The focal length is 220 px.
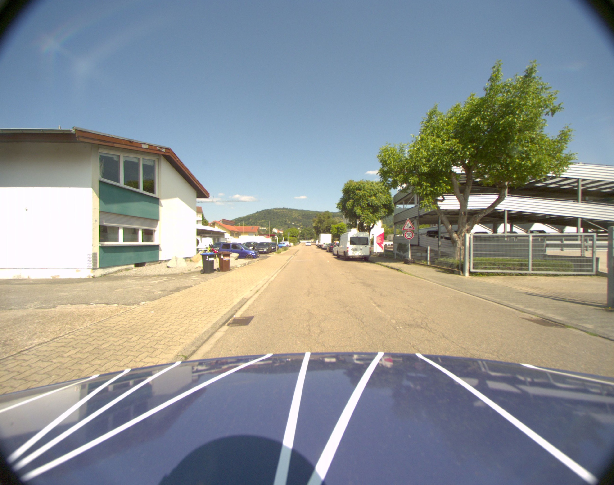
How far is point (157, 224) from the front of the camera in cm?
1241

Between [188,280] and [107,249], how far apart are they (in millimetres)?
3971

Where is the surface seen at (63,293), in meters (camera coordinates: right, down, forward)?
(-7.73, 1.52, 6.81)

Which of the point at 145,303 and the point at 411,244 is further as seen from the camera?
the point at 411,244

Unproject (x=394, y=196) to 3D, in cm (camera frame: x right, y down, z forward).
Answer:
(1335, -751, 3333)

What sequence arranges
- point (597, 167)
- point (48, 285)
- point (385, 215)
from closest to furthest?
point (48, 285) < point (597, 167) < point (385, 215)

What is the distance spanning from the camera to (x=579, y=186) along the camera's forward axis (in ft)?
55.2

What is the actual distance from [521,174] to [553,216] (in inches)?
436

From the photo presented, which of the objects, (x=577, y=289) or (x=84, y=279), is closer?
(x=577, y=289)

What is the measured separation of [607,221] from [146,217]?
106ft

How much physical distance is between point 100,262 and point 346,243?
14451 millimetres

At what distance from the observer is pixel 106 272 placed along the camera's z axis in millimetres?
9268

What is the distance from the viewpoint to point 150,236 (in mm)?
12508

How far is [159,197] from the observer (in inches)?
492

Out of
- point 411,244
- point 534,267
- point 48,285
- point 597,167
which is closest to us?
point 48,285

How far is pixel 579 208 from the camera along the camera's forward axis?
16819mm

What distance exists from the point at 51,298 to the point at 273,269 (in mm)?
8748

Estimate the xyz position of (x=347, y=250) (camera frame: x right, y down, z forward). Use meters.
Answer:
(3.04, 0.45, 16.82)

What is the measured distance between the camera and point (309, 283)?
342 inches

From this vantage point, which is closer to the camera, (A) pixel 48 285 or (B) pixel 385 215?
(A) pixel 48 285

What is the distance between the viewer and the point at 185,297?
241 inches

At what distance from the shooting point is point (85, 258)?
27.9ft

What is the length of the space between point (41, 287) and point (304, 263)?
13.0 m
